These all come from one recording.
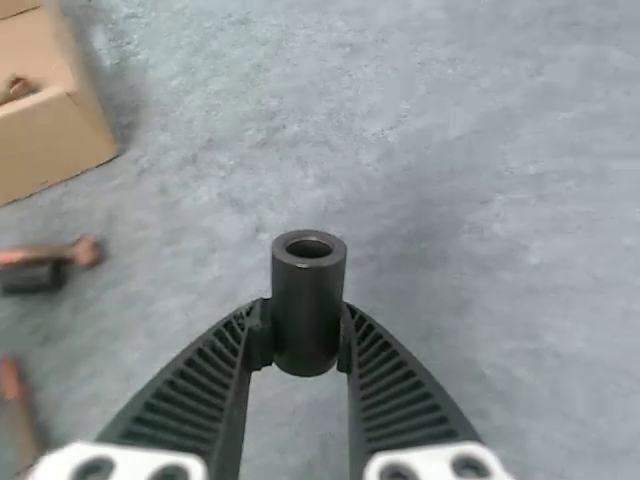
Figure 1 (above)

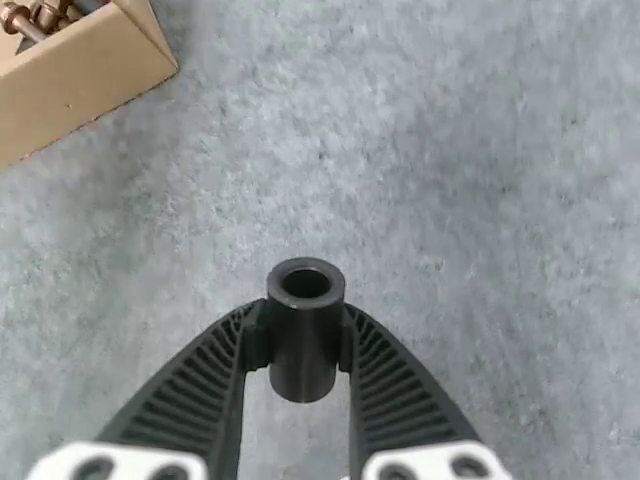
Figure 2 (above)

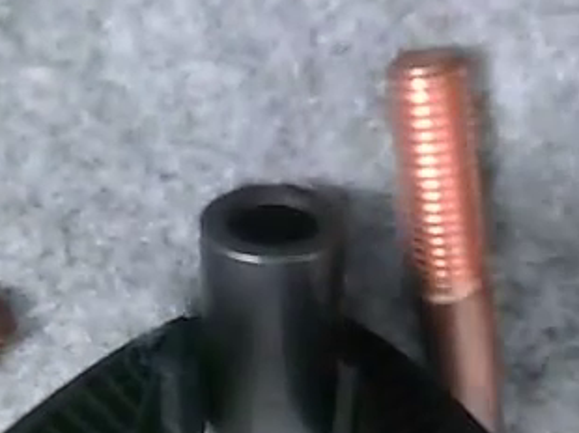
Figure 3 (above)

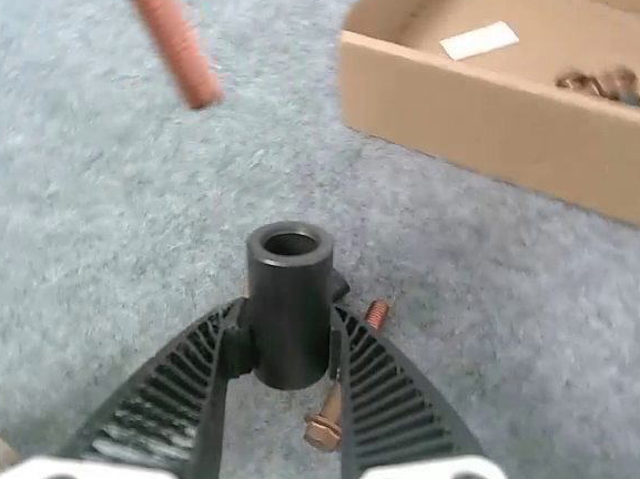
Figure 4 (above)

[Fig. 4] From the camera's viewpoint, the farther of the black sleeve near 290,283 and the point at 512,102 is the point at 512,102.
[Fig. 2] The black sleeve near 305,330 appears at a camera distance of 0.113 m.
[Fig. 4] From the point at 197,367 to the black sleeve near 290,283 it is 0.026 m.
